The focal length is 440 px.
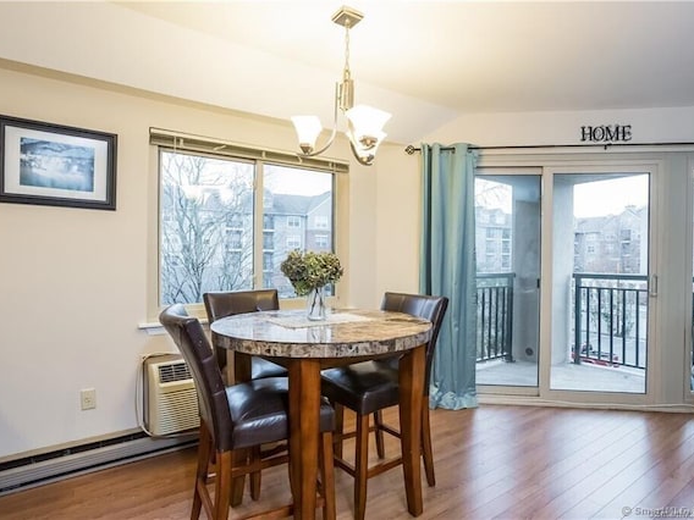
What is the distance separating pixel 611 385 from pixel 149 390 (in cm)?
346

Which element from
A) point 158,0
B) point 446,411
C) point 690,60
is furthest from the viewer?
point 446,411

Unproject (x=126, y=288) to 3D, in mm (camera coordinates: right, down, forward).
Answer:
(-1270, 166, 2574)

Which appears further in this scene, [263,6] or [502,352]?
[502,352]

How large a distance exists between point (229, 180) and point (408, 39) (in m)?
1.50

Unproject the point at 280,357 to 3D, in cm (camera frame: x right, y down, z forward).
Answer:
(-24, 36, 163)

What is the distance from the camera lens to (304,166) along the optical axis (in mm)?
3385

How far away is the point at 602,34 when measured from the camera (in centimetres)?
229

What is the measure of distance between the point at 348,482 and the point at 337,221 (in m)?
1.98

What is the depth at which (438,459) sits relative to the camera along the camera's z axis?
101 inches

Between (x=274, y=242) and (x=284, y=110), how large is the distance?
0.94 m

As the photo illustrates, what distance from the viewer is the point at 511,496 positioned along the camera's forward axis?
216 cm

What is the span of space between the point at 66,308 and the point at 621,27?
10.7 feet

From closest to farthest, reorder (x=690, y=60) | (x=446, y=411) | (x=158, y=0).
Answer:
(x=158, y=0) < (x=690, y=60) < (x=446, y=411)

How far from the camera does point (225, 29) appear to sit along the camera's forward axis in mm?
2355

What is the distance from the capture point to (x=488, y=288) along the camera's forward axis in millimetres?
3748

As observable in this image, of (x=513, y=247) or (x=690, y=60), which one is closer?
(x=690, y=60)

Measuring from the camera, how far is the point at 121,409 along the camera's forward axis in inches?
101

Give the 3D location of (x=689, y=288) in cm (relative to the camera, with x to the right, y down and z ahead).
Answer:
(267, 22, 335)

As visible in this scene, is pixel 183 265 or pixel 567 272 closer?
pixel 183 265

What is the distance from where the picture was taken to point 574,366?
368 cm

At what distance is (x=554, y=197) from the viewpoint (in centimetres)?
355

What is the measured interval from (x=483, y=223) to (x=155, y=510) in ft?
9.82
